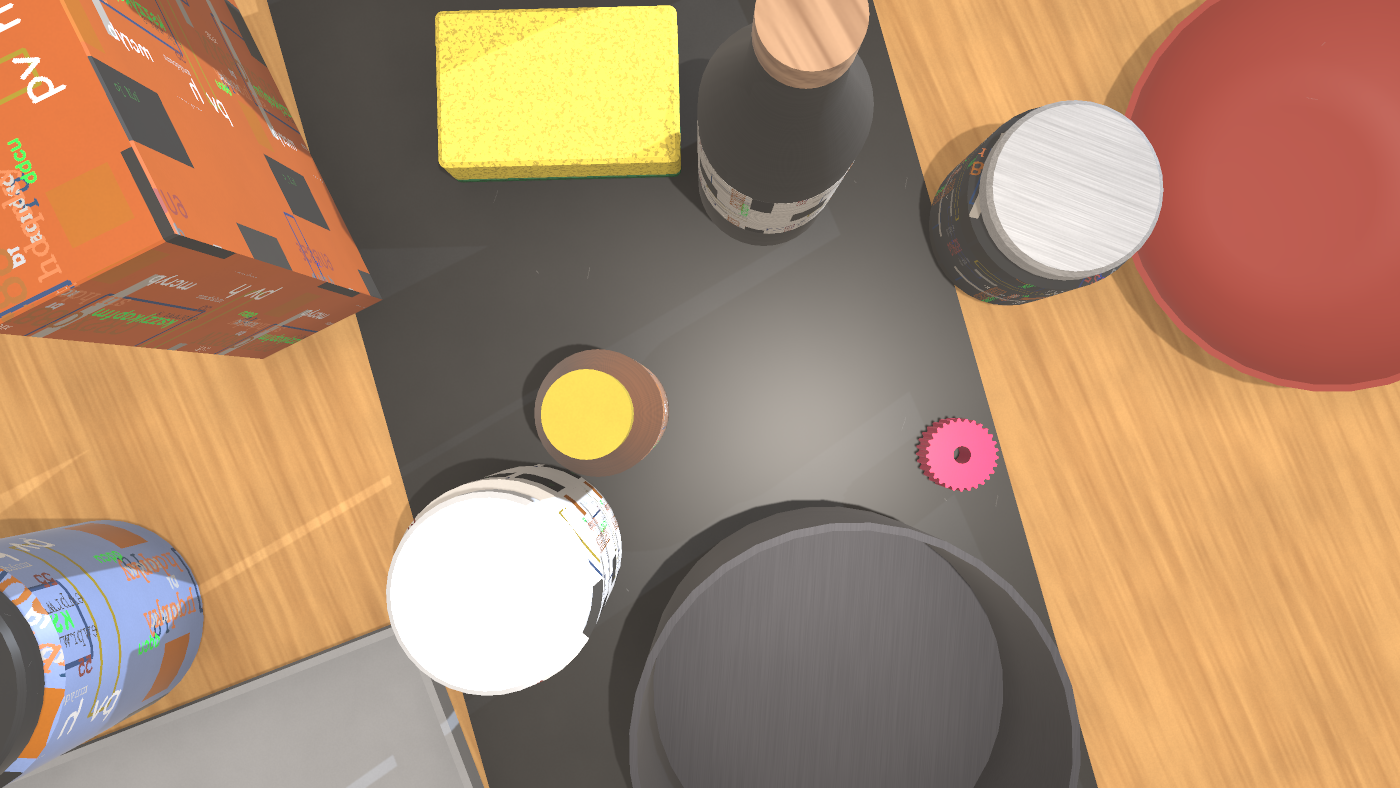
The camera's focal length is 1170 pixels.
(1) what depth is the bottle located at (x=600, y=412) at
Solution: ~387 mm
(2) Could you estimate how far pixel (x=738, y=545) is from the camera?
Solution: ~474 mm
(3) Depth estimate for the jar located at (x=1047, y=204), please.
Solution: ~435 mm
(4) Need depth of the sponge located at (x=558, y=93) from the camera.
Solution: ~501 mm
(5) How far away does pixel (x=514, y=458) sit from the point where this was shot?
Solution: ~536 mm
(6) Pixel (x=631, y=10) is how far from the camera?
Solution: ~501 mm
